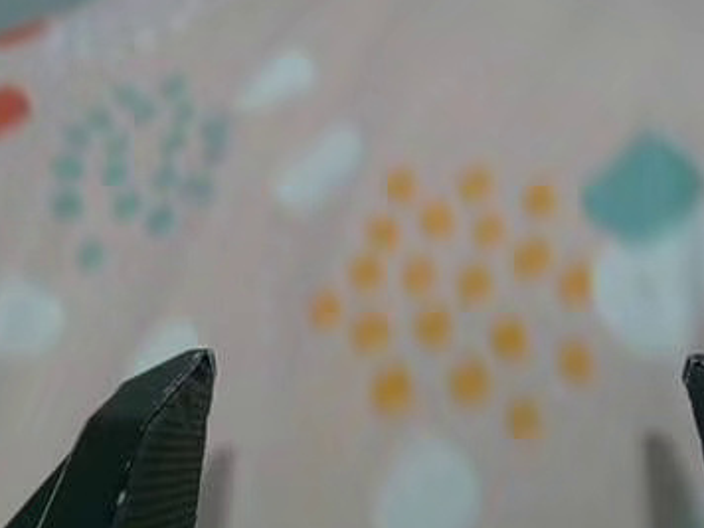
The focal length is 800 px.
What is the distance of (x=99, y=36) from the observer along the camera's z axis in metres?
0.280

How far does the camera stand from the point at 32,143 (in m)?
0.243

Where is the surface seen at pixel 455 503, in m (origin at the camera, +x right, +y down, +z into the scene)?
(0.018, 0.042, 0.141)

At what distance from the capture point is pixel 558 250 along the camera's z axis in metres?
0.172

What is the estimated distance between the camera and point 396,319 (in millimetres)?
172

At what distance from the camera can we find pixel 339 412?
0.158m

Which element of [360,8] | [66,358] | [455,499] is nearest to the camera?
[455,499]

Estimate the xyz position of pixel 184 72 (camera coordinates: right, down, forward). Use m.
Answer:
(-0.051, -0.058, 0.249)

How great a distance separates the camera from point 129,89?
9.84 inches

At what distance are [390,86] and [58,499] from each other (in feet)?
0.543

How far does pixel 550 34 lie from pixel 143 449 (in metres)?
0.183

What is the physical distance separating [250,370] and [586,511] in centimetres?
7.4

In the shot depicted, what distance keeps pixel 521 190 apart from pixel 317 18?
0.327ft

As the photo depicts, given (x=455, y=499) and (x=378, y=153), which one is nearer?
(x=455, y=499)

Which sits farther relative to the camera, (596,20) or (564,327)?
(596,20)

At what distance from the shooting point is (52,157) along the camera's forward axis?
23.6 centimetres

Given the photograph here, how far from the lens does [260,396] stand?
0.546 feet

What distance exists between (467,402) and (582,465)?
0.079 feet

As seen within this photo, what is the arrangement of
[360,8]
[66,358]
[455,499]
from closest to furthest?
1. [455,499]
2. [66,358]
3. [360,8]

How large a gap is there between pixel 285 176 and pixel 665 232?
94mm

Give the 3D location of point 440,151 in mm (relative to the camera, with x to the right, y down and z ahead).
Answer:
(22, -29, 205)

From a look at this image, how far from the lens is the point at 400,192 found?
0.198 meters
